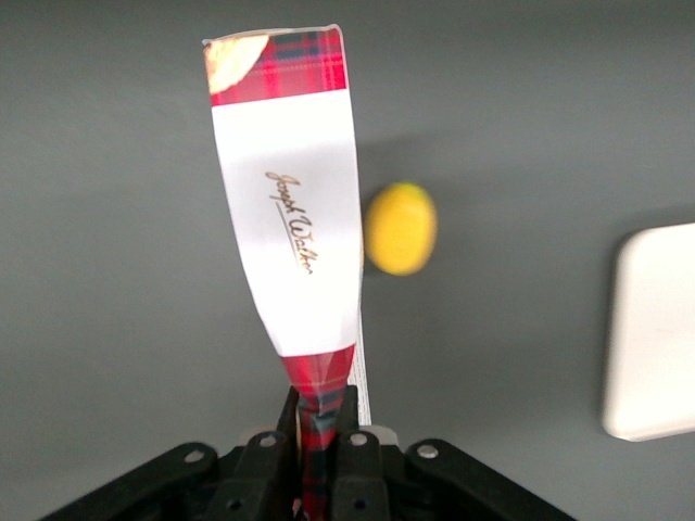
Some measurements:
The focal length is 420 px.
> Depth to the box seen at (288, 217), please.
0.113 m.
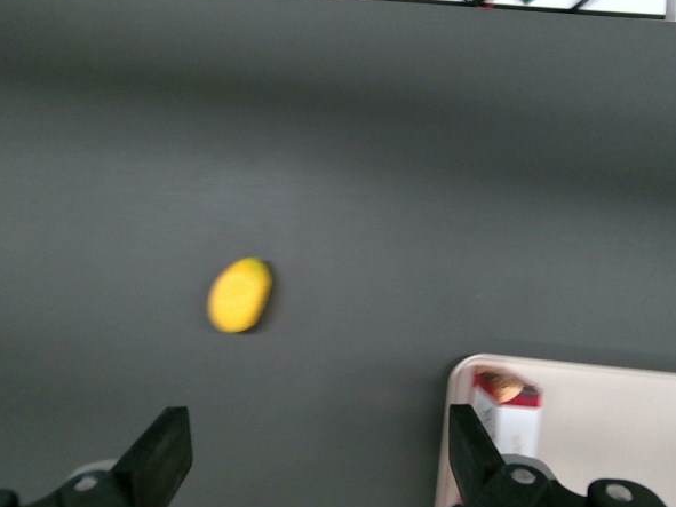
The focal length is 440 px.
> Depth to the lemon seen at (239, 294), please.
0.467 m.
